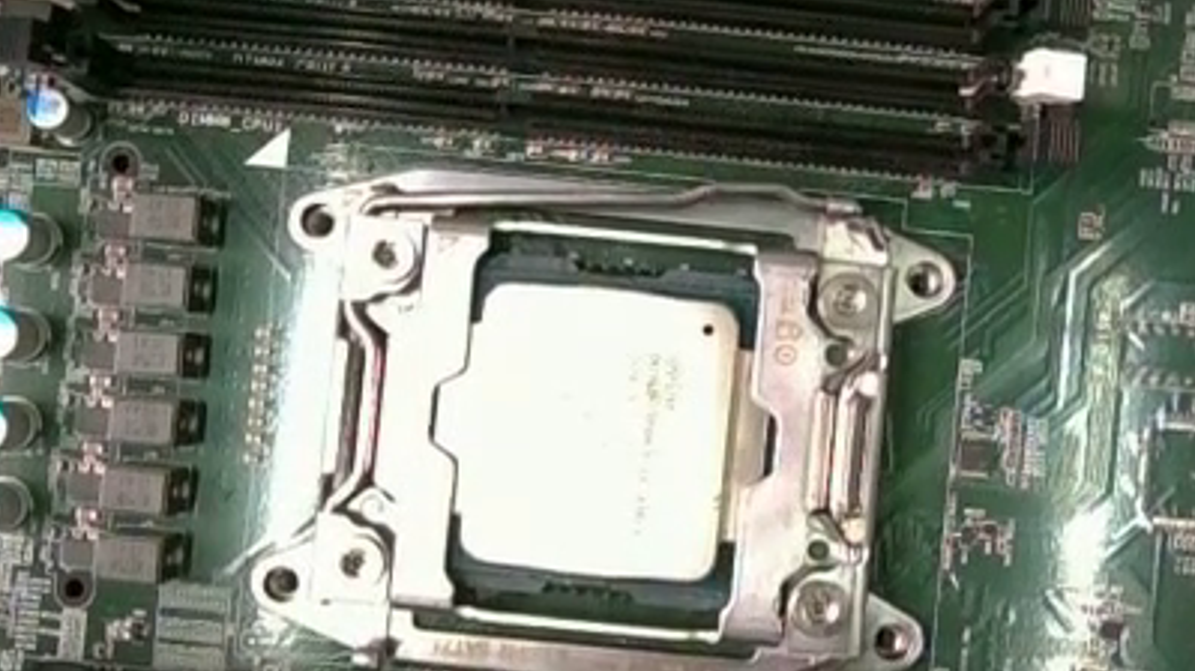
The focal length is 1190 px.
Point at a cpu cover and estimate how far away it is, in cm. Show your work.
Location: (831, 420)
Edges: (333, 404), (875, 454)
Apparent span = √((875 − 333)² + (454 − 404)²) = 544 px
Actual span ≈ 8.2 cm
Distance from the camera = focal length × actual span ÷ apparent span = 1190 × 8.2 ÷ 544 = 17.9 cm
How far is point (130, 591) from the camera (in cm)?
18.2
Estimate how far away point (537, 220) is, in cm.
18.3
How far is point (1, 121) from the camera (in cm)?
18.1
